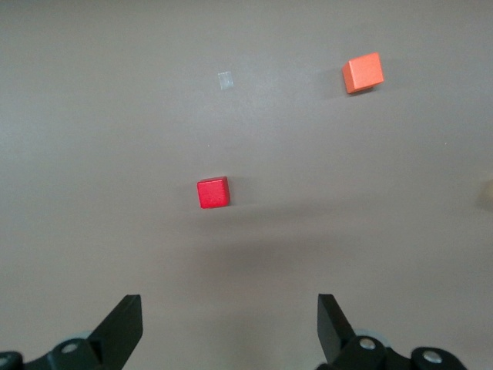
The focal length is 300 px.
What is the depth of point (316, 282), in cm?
60.8
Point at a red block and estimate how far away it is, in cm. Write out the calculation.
Position in the image: (212, 190)
Endpoints: (198, 195), (228, 190)
Apparent span = √((228 - 198)² + (195 - 190)²) = 30 px
Real span ≈ 5.6 cm
Distance from the camera = focal length × real span / apparent span = 300 × 5.6 / 30 = 56.0 cm
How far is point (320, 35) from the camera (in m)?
0.535
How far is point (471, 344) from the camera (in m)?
0.611
